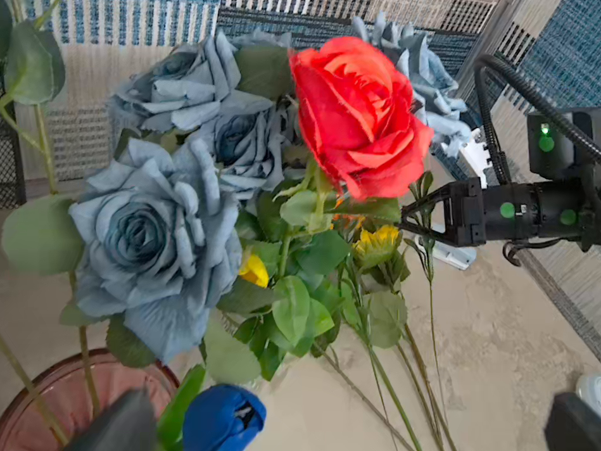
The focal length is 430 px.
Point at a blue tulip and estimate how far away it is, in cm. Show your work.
Pixel: (225, 417)
Edges: (191, 404), (242, 450)
Span in the image = √((242 − 191)² + (450 − 404)²) = 69 px
Physical span ≈ 3.3 cm
Distance = focal length × physical span ÷ span in the image = 430 × 3.3 ÷ 69 = 20.6 cm
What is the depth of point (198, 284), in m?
0.204
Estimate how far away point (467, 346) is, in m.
0.648
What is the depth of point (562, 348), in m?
0.724
